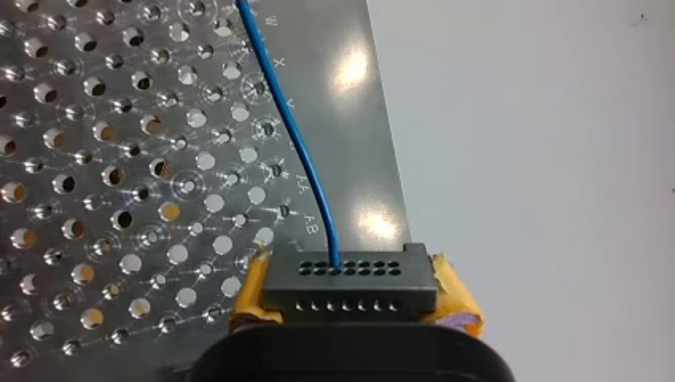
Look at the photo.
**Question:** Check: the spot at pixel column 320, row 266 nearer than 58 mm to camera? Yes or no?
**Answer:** no

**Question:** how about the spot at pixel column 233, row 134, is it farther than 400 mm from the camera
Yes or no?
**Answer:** no

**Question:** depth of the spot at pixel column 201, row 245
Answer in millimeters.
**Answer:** 220

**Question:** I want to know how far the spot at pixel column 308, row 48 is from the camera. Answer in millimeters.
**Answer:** 234

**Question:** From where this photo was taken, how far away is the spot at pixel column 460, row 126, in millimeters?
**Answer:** 272

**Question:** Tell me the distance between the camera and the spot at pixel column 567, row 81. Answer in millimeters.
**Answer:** 287

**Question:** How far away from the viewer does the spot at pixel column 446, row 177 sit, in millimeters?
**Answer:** 268

